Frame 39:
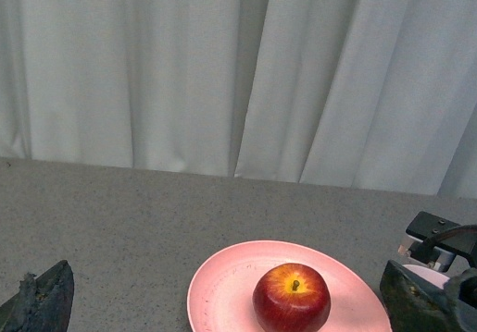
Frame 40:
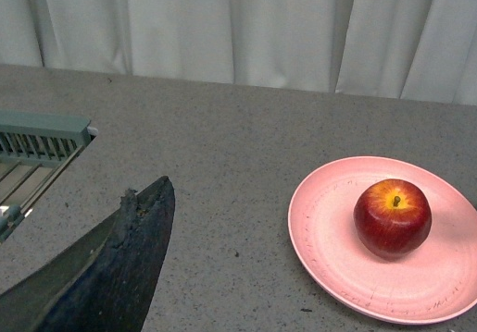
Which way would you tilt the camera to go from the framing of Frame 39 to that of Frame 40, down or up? Down
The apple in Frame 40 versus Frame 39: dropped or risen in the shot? Risen
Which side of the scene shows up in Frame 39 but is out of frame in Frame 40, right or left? Right
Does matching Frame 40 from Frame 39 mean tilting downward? Yes
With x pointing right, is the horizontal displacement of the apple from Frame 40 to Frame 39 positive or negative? Negative
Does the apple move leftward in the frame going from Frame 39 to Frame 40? No
